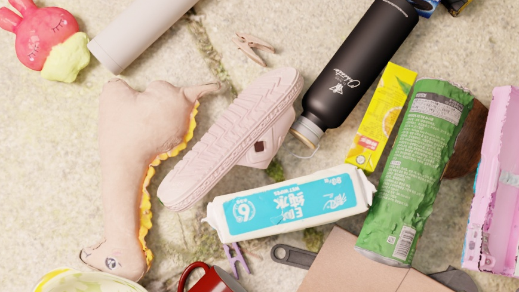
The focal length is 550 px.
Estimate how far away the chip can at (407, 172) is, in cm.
65.1
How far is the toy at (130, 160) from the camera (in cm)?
69.8
